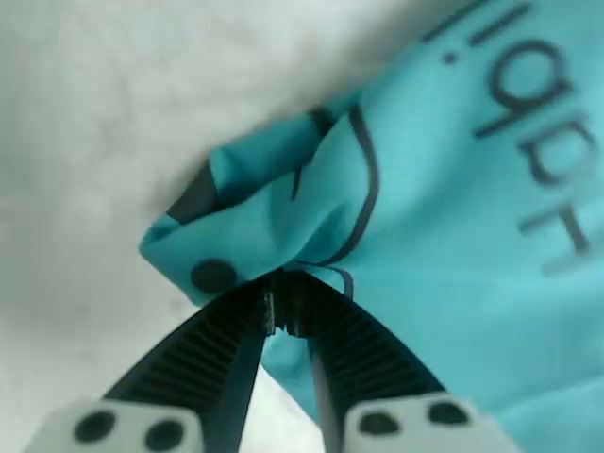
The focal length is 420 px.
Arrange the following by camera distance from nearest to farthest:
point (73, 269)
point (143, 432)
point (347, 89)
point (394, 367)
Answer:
point (143, 432) → point (394, 367) → point (347, 89) → point (73, 269)

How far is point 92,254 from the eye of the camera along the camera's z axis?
140 millimetres

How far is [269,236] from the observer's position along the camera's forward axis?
0.399 feet

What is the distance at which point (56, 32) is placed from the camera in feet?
0.351

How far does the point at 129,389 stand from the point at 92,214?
68mm

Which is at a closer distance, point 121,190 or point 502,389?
point 121,190

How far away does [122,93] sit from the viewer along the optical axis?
115 millimetres

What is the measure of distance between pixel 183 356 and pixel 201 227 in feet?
0.131

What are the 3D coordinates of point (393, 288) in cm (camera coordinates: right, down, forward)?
(2.6, 2.0, 13.8)

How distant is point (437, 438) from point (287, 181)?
0.075 meters

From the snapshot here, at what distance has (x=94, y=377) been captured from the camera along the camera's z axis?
168 mm

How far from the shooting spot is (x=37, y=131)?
11.9 cm

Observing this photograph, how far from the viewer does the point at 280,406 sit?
17.5cm

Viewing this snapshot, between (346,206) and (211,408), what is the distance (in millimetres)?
62

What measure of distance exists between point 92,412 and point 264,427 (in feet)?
0.402

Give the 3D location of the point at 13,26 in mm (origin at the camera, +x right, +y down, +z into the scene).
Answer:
(-75, -50, 106)

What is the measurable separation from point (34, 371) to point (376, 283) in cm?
13.7

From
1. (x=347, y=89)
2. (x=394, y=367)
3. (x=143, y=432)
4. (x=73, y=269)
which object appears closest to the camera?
(x=143, y=432)

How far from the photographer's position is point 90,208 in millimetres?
131

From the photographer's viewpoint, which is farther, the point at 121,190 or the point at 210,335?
the point at 121,190

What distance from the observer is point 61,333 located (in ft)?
0.514

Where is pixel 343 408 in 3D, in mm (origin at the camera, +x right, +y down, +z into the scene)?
(6, 35, 82)

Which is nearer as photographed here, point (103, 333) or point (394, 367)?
point (394, 367)
